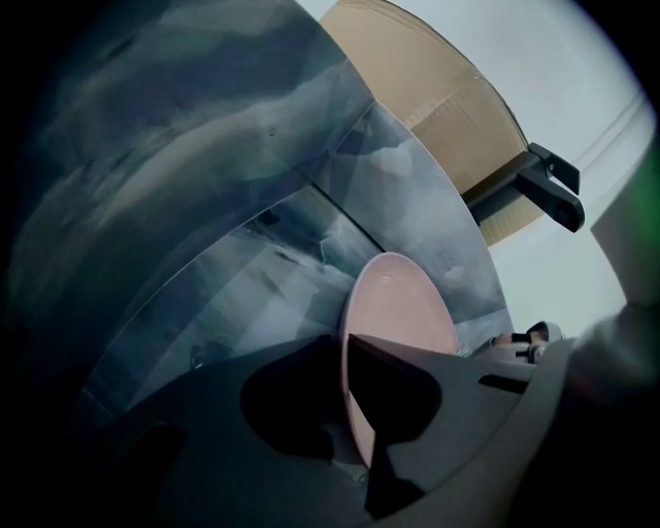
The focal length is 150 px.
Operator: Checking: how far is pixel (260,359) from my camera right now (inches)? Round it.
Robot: 3 in
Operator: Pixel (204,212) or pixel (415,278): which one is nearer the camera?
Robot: Pixel (204,212)
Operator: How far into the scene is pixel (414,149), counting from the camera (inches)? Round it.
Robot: 5 in
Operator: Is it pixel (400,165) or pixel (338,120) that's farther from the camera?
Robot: Pixel (400,165)
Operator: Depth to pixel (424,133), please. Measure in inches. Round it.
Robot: 8 in
